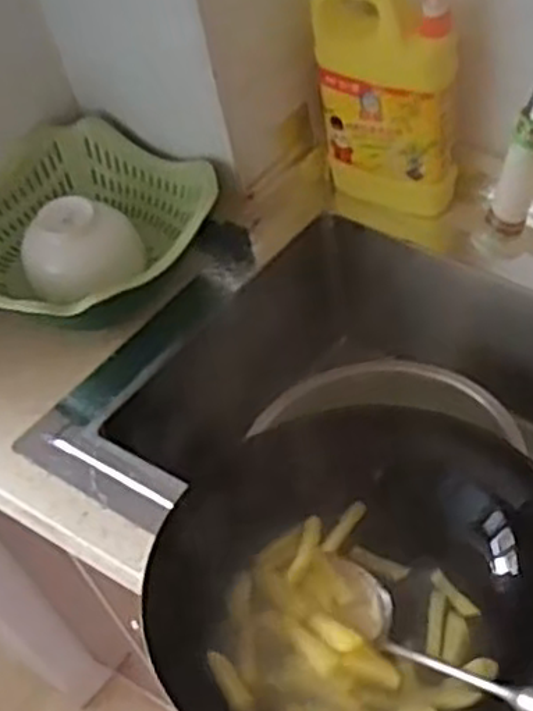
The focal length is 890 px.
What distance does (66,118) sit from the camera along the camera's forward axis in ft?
3.48

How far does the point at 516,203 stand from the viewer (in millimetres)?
660

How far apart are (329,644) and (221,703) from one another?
9.2 cm

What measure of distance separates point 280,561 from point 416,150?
46.7 centimetres

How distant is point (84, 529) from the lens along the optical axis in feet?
2.64

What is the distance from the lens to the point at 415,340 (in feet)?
3.75

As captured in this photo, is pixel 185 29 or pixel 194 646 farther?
pixel 185 29

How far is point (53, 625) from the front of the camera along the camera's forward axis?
4.261ft

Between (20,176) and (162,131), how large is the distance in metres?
0.16

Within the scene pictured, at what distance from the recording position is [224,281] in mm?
1018

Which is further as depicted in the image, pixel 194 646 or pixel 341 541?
pixel 341 541

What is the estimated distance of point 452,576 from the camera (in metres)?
0.69

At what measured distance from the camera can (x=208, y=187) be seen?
0.95m

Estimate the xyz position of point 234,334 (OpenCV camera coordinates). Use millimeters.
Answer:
(-32, -18, 1045)

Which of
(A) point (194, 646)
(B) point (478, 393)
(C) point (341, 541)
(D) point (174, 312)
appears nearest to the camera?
(A) point (194, 646)

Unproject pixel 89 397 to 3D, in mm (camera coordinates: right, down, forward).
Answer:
(-177, 49, 965)

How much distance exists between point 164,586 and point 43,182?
0.55 meters

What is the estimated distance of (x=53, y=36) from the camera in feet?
3.39

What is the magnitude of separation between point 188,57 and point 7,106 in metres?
0.22

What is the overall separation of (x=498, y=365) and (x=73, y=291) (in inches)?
17.99

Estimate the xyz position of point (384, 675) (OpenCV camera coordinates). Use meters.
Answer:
(0.083, 0.231, 0.612)

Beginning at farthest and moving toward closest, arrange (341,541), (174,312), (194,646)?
1. (174,312)
2. (341,541)
3. (194,646)
